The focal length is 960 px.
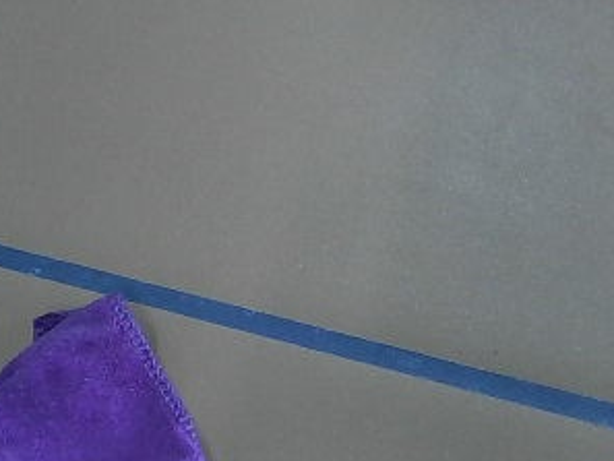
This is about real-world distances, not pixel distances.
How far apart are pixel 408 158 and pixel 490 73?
0.057 m

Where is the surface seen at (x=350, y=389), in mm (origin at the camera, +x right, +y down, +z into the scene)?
(18, 66, 392)

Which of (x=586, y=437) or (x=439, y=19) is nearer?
(x=586, y=437)

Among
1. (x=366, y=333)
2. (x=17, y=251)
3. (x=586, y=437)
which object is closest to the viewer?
(x=586, y=437)

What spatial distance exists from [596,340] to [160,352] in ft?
0.599

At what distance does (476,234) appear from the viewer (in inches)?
16.31

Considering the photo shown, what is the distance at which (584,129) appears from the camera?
0.430 meters

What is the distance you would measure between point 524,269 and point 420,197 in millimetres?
55

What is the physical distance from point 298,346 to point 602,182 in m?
0.150

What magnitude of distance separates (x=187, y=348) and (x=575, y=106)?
0.204 m

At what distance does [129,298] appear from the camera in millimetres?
416

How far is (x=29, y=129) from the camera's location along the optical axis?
452 millimetres

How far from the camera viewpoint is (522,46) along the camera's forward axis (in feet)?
1.472

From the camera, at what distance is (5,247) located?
0.430 meters

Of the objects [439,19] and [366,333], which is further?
[439,19]

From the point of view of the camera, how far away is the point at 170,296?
0.415 metres

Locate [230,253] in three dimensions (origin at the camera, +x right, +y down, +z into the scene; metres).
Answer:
(-0.034, 0.010, 0.420)

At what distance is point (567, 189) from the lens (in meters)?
0.419

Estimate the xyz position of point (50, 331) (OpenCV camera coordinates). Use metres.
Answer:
(-0.106, 0.042, 0.394)

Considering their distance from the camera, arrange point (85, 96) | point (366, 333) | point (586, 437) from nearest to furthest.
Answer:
point (586, 437) → point (366, 333) → point (85, 96)

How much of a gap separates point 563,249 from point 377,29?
13.7cm

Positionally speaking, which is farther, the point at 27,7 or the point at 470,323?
the point at 27,7

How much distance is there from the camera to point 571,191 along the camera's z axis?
41.9cm
